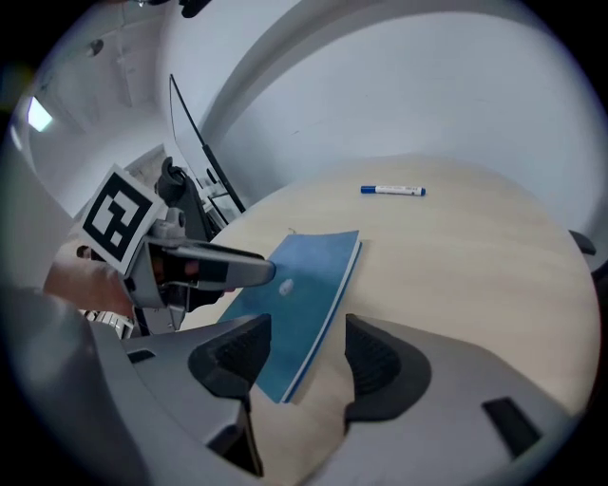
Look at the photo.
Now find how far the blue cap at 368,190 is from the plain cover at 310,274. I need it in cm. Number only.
25.7
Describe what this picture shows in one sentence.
A wide-angle view over a pale wooden table shows a blue book and a marker, with black-tipped gripper jaws in the foreground and another gripper bearing a black-and-white square marker tag on the left.
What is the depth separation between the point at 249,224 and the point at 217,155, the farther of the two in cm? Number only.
95.2
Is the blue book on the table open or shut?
The blue book is shut.
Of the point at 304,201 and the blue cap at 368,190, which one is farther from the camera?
point at 304,201
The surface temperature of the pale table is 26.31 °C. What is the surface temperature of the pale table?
26.31 °C
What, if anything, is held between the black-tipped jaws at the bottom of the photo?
Nothing
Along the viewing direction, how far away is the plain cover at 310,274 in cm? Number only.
19.1
